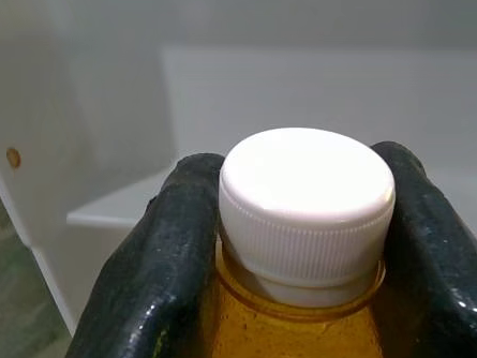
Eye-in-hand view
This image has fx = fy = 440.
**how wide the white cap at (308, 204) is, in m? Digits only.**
0.027

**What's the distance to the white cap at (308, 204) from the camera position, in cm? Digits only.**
6.3

